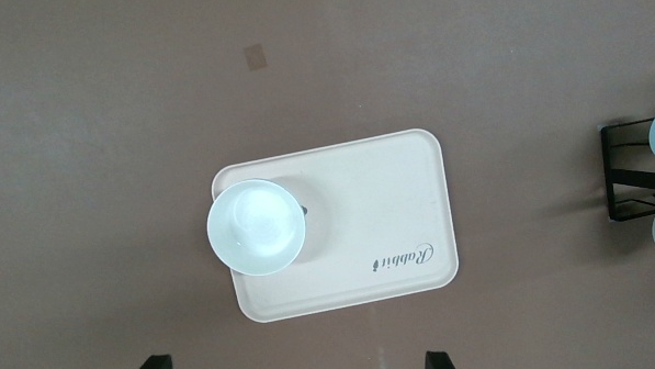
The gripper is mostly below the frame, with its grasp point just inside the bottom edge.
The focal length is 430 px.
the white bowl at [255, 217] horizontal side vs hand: Left
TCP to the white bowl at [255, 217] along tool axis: 393 millimeters
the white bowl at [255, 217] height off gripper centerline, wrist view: Up 5 millimeters
